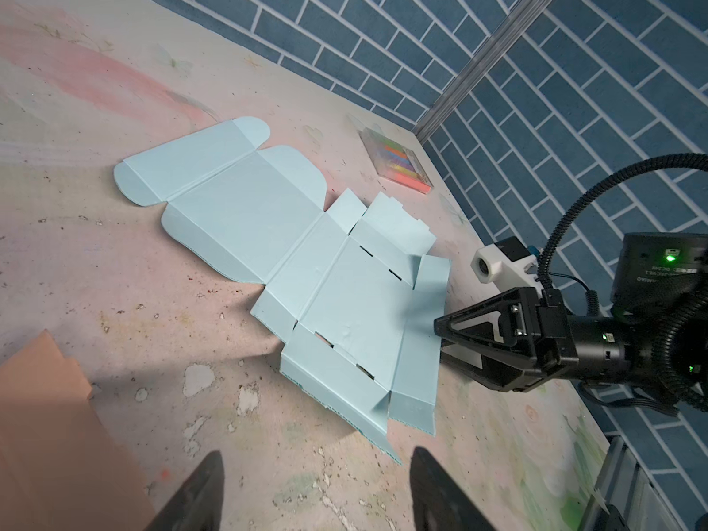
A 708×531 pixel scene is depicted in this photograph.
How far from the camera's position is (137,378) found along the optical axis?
0.505ft

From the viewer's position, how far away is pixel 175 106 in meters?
0.30

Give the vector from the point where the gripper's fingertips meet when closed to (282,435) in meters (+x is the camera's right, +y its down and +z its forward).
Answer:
(-0.036, 0.051, 0.103)

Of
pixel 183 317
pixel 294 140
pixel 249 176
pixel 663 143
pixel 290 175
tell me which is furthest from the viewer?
pixel 663 143

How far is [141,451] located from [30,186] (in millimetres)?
174

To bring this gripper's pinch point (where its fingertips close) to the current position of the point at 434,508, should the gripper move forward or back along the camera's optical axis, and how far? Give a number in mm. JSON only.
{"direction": "back", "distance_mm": 17}

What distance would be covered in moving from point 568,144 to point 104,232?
0.77 metres

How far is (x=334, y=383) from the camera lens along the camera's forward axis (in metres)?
0.22

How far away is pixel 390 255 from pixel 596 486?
42.2cm

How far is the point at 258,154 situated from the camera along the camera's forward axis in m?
0.34

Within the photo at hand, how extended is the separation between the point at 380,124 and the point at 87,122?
55.7 centimetres

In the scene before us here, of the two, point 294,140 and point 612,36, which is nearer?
point 294,140

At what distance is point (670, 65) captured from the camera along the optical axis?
57.7 centimetres

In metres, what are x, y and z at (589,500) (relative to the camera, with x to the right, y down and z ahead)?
(0.302, 0.285, 0.410)

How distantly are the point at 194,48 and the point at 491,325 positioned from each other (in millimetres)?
478

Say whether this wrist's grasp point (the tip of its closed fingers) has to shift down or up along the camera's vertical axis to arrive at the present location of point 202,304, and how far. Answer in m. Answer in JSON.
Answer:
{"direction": "up", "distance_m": 0.031}

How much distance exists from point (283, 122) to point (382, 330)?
0.30 m

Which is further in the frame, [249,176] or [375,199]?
[375,199]

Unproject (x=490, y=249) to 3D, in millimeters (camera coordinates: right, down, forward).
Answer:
(148, -14, 357)

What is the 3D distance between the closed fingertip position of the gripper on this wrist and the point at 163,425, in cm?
11.6

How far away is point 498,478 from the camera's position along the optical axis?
0.32 metres

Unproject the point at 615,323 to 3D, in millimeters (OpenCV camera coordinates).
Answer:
(231, 50, 299)

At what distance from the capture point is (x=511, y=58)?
28.92 inches

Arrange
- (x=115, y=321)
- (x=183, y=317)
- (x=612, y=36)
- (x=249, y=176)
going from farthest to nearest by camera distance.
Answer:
(x=612, y=36) → (x=249, y=176) → (x=183, y=317) → (x=115, y=321)

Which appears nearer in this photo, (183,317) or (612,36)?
(183,317)

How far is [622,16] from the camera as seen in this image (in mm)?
621

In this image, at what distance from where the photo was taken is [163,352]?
17.0 cm
